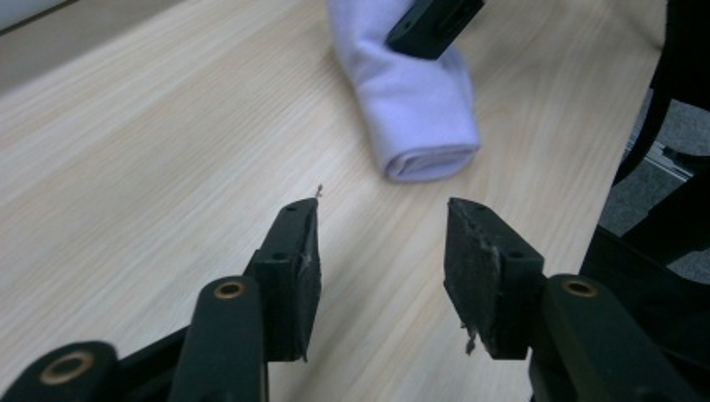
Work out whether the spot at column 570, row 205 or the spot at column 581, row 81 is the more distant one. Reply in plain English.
Between the spot at column 581, row 81 and the spot at column 570, row 205, the one that lies farther from the camera is the spot at column 581, row 81.
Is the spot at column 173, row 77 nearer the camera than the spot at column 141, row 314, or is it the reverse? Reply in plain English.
Of the spot at column 173, row 77 and the spot at column 141, row 314, the lower depth value goes to the spot at column 141, row 314.
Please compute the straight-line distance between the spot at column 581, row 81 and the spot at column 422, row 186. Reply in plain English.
The spot at column 581, row 81 and the spot at column 422, row 186 sit about 13.4 cm from each other.
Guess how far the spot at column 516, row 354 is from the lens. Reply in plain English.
Relative to the camera, the spot at column 516, row 354 sits at a depth of 7.4 cm.
